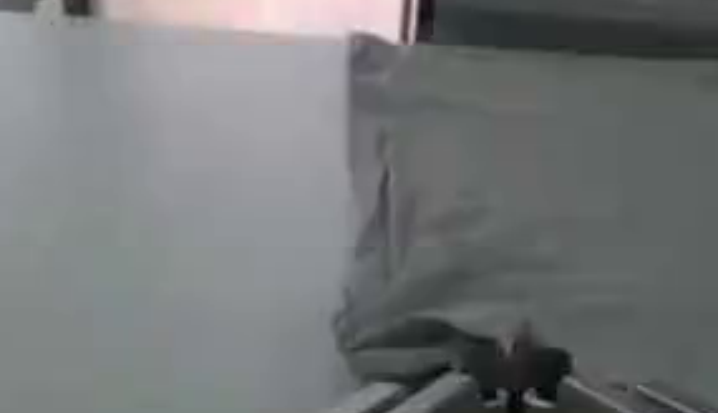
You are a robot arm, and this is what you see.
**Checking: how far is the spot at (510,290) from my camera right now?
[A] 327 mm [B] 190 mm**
A

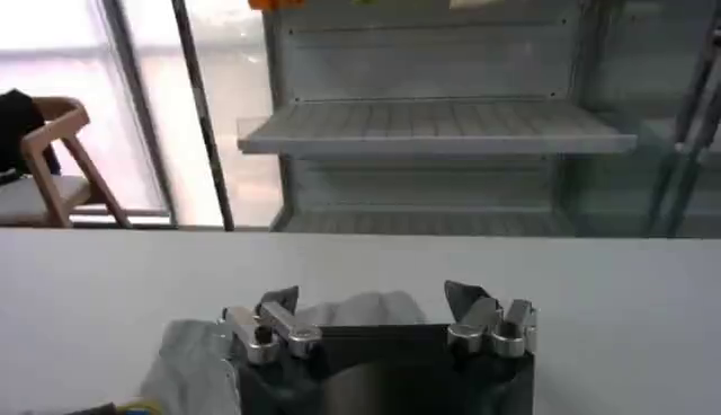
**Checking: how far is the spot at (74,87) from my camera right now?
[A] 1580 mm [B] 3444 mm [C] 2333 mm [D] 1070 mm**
A

